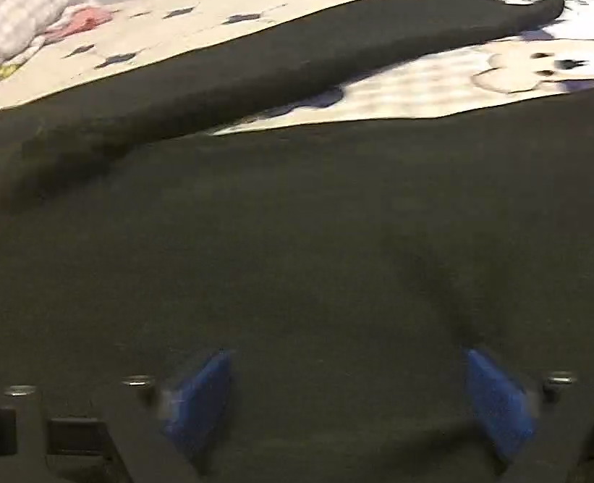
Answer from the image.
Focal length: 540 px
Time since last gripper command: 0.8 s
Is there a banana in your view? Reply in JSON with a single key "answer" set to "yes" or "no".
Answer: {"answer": "no"}
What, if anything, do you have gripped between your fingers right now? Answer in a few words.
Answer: Nothing; the fingers are open.
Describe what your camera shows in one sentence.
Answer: A large piece of dark fabric lies spread over a light, patterned cloth with cartoon-like designs, with two blue-tipped gripper fingers at the bottom of the view.
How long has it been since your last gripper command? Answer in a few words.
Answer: 0.8 seconds
Can you estimate how far the spot seen at 358,227 is from the surface at 286,185? Round it.
Answer: 6 centimeters
